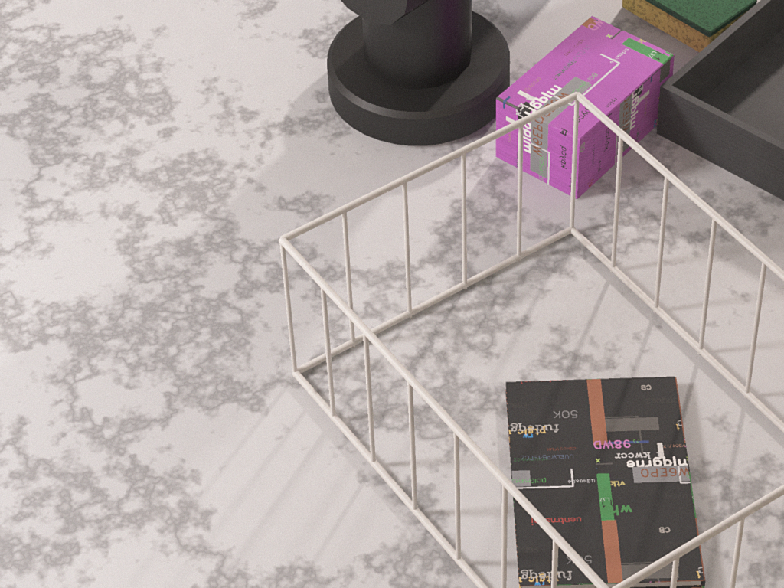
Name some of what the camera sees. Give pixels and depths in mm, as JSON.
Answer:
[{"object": "book", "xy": [602, 480], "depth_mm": 1393}]

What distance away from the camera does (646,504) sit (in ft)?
4.522

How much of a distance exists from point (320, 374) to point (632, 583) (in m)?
0.362

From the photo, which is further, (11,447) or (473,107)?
(473,107)

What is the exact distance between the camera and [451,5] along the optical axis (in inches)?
62.22

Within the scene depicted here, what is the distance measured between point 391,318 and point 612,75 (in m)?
0.261

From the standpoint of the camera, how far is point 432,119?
1611mm

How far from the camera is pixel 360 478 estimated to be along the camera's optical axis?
4.633 feet

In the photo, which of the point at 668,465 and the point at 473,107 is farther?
the point at 473,107

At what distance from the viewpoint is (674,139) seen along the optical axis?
1.625 metres

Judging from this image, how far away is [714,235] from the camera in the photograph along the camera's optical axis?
1.393 meters

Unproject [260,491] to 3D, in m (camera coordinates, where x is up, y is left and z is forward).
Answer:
(-0.131, 0.087, 1.407)

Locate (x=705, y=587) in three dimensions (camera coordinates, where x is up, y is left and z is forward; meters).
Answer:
(-0.186, -0.198, 1.343)

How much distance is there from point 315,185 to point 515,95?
16.6 cm

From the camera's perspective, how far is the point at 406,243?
4.778ft

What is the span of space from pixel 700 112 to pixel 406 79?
224 mm

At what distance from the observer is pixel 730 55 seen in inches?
65.24
